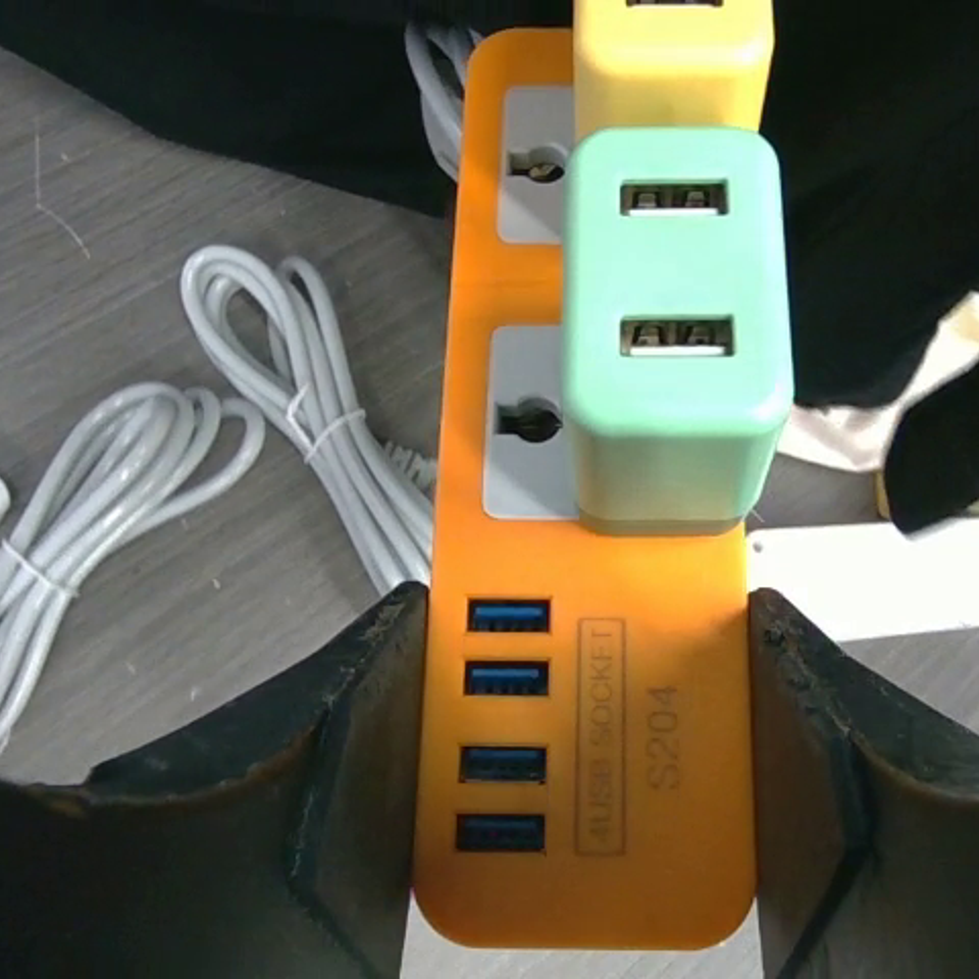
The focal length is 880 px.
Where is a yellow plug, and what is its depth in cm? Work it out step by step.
Location: (670, 62)
Edges: (574, 69), (767, 69)
Size in the image = 767 - 574 = 193 px
Actual size: about 2.3 cm
Depth = focal length * actual size / size in the image = 880 * 2.3 / 193 = 10.5 cm
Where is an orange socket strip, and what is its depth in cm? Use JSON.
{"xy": [588, 814], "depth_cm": 12.0}
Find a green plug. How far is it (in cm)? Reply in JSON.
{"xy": [680, 327], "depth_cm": 9.8}
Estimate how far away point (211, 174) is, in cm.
36.9
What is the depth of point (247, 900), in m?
0.07
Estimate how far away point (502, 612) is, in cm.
12.7
